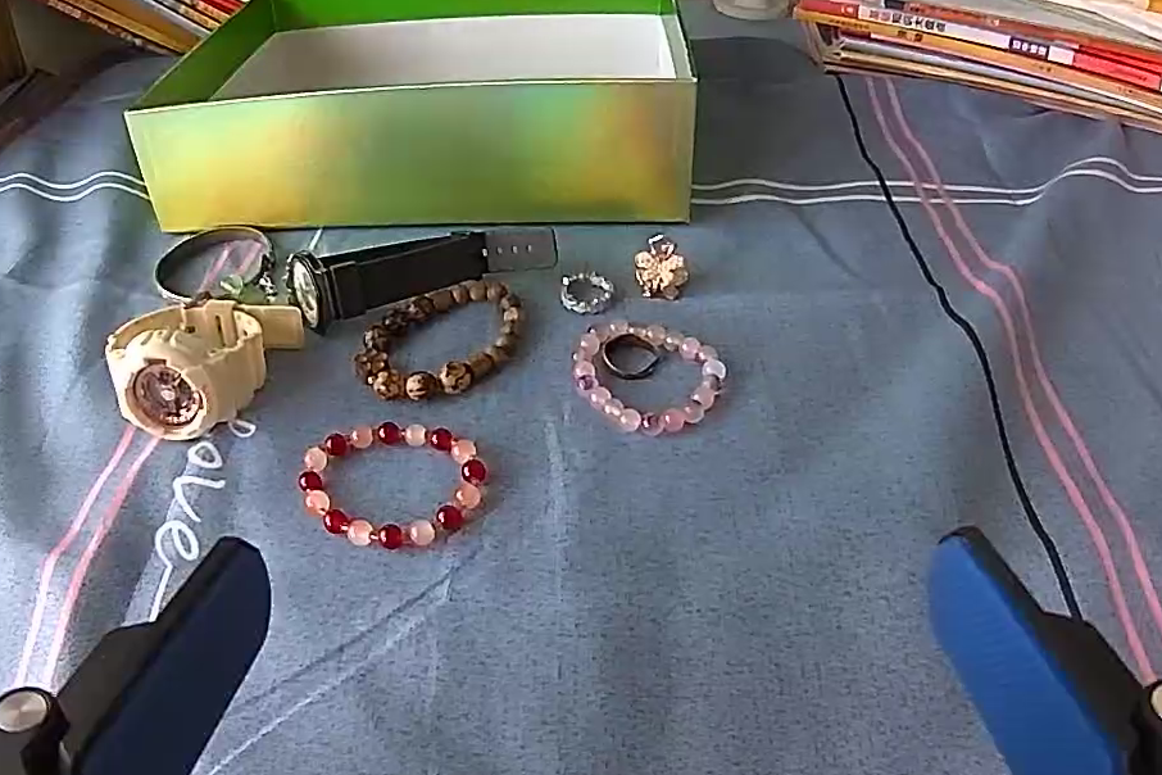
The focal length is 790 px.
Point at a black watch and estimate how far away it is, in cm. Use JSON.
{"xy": [332, 288], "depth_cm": 29.3}
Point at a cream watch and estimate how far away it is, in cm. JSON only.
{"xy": [190, 363], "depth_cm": 24.8}
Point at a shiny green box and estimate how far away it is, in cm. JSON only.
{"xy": [489, 91], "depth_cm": 32.4}
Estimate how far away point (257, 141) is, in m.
0.34
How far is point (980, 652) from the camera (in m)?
0.09
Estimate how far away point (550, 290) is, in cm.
33.2
